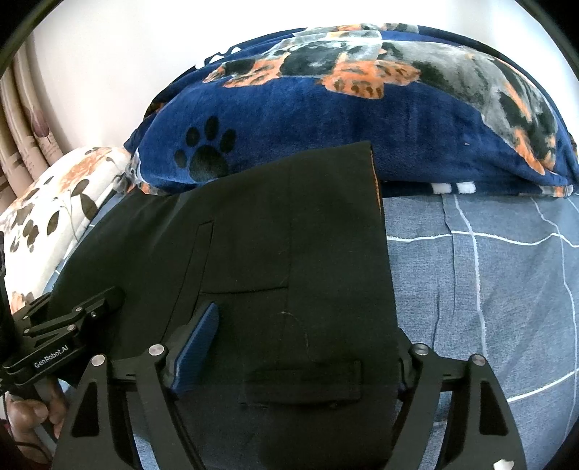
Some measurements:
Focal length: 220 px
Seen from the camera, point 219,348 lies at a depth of ninety-eight millimetres.
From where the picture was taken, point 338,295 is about eighty-three millimetres away.
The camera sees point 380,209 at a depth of ninety millimetres.
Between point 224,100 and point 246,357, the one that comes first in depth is point 246,357.
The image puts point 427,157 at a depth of one hundred thirty-three millimetres.
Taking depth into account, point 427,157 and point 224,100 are one hundred seventy-eight millimetres apart.
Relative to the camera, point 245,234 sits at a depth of one hundred twenty-seven millimetres.
